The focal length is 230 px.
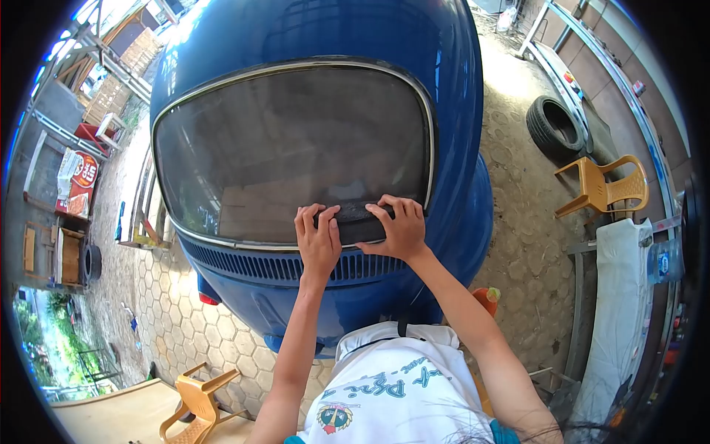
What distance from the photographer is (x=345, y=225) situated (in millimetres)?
426

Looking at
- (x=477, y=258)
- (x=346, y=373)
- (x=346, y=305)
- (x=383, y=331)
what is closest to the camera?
(x=346, y=373)

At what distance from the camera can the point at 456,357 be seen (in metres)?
0.380

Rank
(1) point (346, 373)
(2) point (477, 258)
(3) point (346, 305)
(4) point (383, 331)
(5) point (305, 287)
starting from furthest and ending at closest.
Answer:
(2) point (477, 258)
(3) point (346, 305)
(4) point (383, 331)
(5) point (305, 287)
(1) point (346, 373)

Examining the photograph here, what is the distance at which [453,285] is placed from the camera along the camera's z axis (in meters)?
0.401

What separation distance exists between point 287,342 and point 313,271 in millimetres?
151

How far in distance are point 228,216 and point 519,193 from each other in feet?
6.332

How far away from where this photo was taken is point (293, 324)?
0.401 metres

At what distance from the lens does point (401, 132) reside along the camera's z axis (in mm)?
440

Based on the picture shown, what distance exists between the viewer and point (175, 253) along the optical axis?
1.673m

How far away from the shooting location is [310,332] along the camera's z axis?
401 mm

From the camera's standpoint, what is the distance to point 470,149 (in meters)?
0.483

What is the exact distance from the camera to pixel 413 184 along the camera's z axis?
480mm

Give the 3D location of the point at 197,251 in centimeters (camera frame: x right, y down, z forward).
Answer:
(-46.7, 6.1, 56.7)

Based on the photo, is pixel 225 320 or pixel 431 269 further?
pixel 225 320

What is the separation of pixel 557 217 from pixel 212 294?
247.6 cm

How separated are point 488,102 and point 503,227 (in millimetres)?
1173

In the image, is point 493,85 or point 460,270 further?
point 493,85

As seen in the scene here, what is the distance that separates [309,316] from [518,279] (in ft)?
5.148

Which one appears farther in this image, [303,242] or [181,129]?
[181,129]

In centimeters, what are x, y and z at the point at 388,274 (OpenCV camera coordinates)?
(9.0, 10.9, 56.4)

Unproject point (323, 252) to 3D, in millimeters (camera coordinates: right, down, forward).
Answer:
(-54, 40, 417)

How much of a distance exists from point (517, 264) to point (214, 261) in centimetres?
175.2
